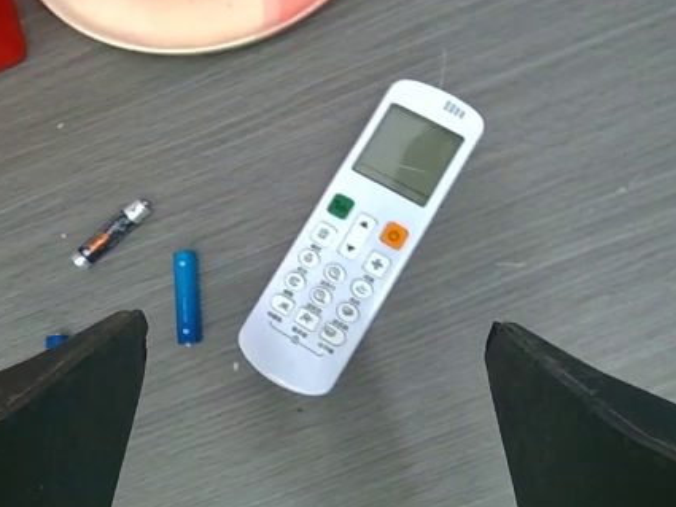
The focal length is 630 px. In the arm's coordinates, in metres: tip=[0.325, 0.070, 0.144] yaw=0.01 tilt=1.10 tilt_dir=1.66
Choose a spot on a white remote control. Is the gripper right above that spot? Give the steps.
White remote control: at (310, 318)
Where the gripper would land: (364, 362)
Gap right in the picture ~ -0.019 m
Gap up in the picture ~ 0.017 m
Picture right, in the arm's axes = (cos(yaw), sin(yaw)) = (cos(0.01), sin(0.01)) = (1.000, 0.010)
Picture up, in the arm's axes = (-sin(yaw), cos(yaw)) = (-0.010, 1.000)
Move = gap right * picture right + gap up * picture up = -0.019 * (1.000, 0.010) + 0.017 * (-0.010, 1.000) = (-0.019, 0.017) m
New position = tip + move = (0.325, 0.070) + (-0.019, 0.017) = (0.306, 0.087) m
Length of the move = sqrt((-0.019)**2 + 0.017**2) = 0.025 m
Lined up (within 0.02 m)? 0.025 >= 0.02, so no
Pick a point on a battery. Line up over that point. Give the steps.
Battery: at (129, 218)
Where the gripper would land: (364, 362)
Gap right in the picture ~ -0.107 m
Gap up in the picture ~ 0.066 m
Picture right, in the arm's axes = (cos(yaw), sin(yaw)) = (cos(0.01), sin(0.01)) = (1.000, 0.010)
Picture up, in the arm's axes = (-sin(yaw), cos(yaw)) = (-0.010, 1.000)
Move = gap right * picture right + gap up * picture up = -0.107 * (1.000, 0.010) + 0.066 * (-0.010, 1.000) = (-0.108, 0.065) m
New position = tip + move = (0.325, 0.070) + (-0.108, 0.065) = (0.217, 0.135) m
Length of the move = sqrt((-0.108)**2 + 0.065**2) = 0.126 m
Lined up already (within 0.02 m)? 0.126 >= 0.02, so no
